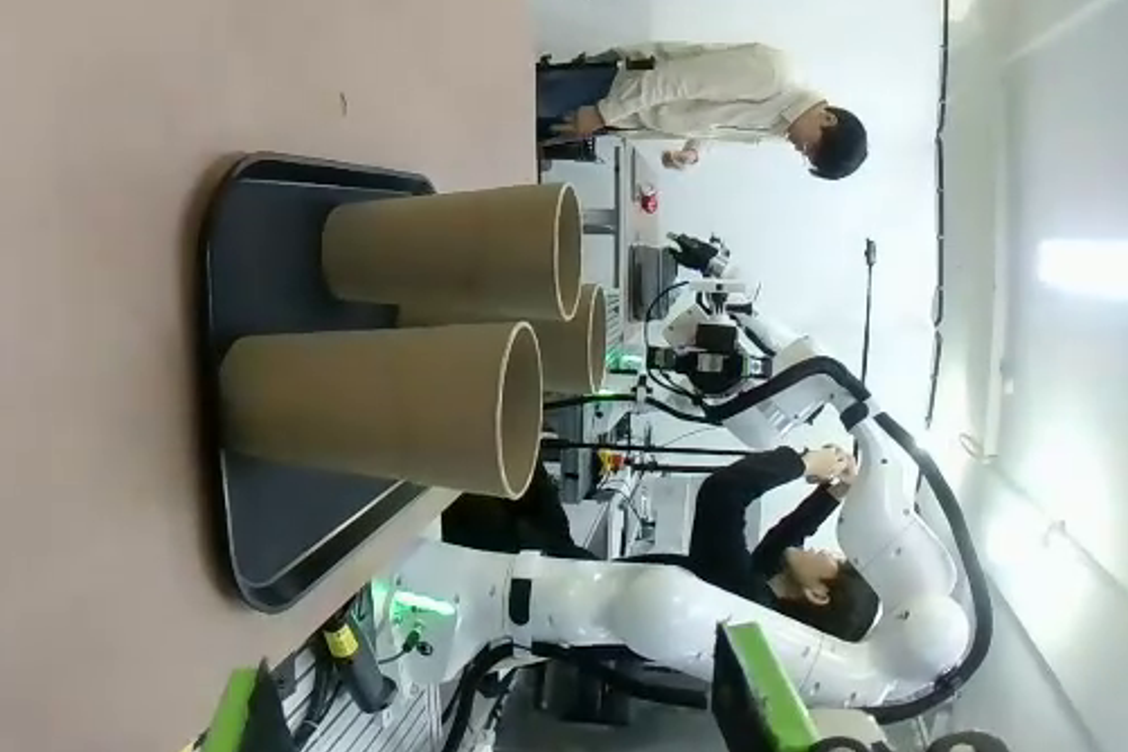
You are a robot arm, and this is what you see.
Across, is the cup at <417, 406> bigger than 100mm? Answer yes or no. no
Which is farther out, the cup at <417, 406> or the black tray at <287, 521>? My answer is the black tray.
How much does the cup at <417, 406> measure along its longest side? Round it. I make the cup at <417, 406> about 7in.
